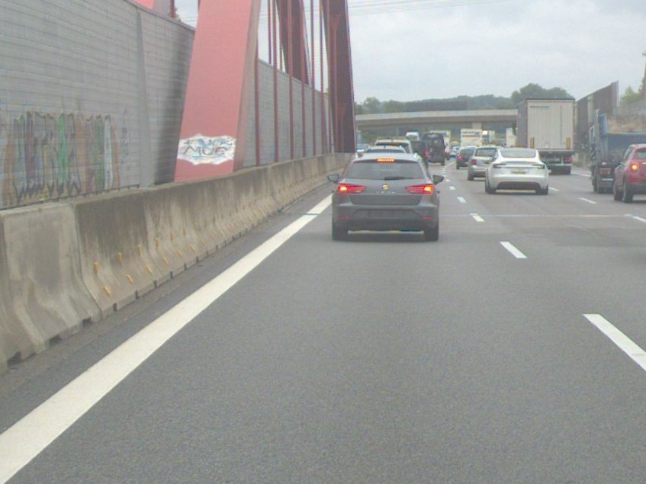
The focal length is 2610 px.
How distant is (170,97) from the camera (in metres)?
58.3

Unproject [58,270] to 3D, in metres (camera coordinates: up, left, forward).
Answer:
(-0.21, 1.99, 19.71)

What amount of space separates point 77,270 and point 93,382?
4.41 metres

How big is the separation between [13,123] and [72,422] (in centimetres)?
2239

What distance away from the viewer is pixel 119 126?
163 feet

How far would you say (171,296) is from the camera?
2617 centimetres

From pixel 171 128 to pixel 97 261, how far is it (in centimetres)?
3634

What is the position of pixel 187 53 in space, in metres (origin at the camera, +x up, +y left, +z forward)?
(4.54, 3.29, 63.37)

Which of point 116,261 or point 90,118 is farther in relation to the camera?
point 90,118

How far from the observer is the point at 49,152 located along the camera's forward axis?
130ft

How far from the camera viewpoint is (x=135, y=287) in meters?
23.9

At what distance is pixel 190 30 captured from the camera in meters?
64.3

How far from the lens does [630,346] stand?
65.2ft

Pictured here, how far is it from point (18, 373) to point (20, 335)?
2.49 ft

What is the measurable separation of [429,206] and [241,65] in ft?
84.3

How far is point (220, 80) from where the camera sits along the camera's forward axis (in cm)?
6453

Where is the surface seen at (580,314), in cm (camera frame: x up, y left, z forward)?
(-65, -234, 2372)

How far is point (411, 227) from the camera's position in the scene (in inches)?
1576

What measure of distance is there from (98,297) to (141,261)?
3.89m
